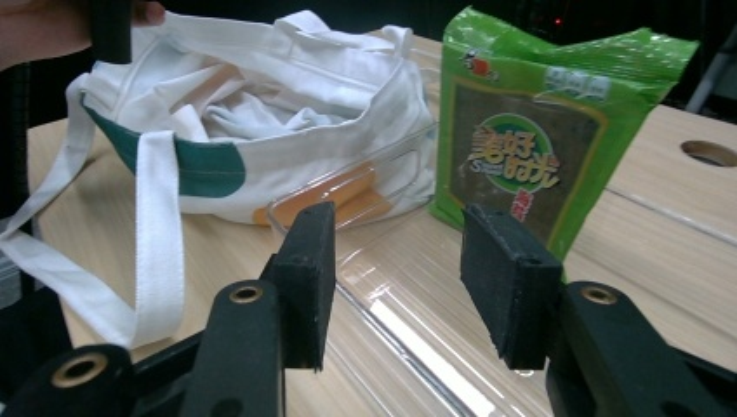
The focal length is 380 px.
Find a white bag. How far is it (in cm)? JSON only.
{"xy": [247, 105], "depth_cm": 42.7}
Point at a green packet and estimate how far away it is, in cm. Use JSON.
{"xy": [546, 105], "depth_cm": 18.6}
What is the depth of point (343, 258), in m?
0.274
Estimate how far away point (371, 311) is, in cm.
23.9
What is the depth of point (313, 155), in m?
0.230
